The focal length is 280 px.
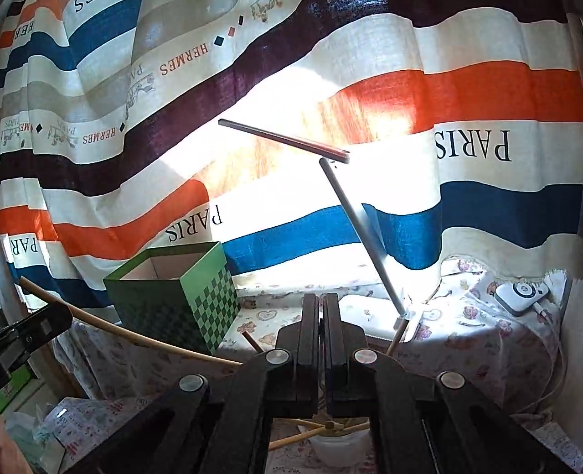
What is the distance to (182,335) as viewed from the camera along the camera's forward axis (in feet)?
1.221

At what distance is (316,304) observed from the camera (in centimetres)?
11.3

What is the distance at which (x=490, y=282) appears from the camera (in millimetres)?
363

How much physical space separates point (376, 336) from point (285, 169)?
0.858 feet

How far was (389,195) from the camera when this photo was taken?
27.6 centimetres

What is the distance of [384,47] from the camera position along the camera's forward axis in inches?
8.35

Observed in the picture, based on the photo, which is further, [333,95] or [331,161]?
[331,161]

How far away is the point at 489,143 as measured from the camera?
0.776 ft

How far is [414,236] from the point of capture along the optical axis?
27.2 centimetres

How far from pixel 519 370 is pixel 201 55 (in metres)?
0.709

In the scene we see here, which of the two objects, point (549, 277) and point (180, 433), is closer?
point (180, 433)

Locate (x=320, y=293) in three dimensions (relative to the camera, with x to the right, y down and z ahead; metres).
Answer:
(0.048, 0.094, 0.457)

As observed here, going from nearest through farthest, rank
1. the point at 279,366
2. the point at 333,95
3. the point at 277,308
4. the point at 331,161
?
the point at 279,366, the point at 333,95, the point at 331,161, the point at 277,308

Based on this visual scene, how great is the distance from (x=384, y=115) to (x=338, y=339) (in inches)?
8.94

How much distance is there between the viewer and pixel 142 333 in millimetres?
398

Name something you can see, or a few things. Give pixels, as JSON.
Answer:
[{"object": "long pale wooden stick", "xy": [137, 336]}]

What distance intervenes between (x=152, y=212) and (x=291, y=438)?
383mm

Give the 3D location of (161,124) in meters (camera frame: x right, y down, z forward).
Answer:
(-0.194, -0.161, 0.354)
